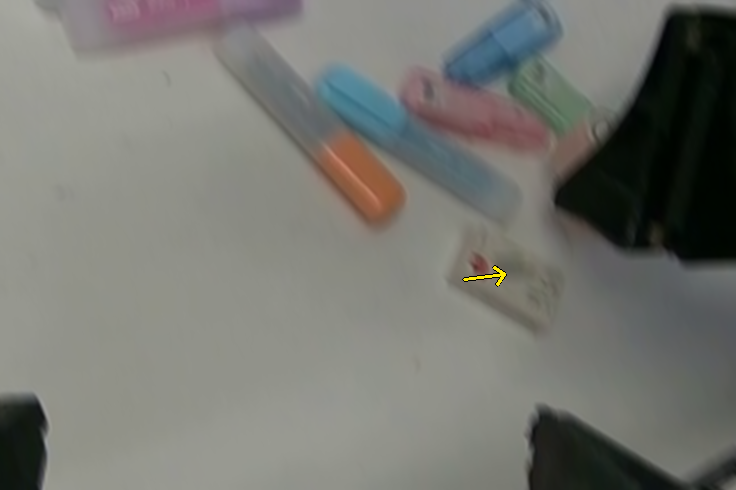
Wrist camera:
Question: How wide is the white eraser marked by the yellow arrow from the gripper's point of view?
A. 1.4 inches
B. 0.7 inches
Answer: A. 1.4 inches

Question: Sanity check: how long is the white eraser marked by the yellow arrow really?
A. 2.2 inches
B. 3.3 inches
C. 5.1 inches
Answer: A. 2.2 inches

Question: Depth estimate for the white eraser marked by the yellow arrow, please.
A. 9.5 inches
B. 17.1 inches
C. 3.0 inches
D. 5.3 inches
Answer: B. 17.1 inches

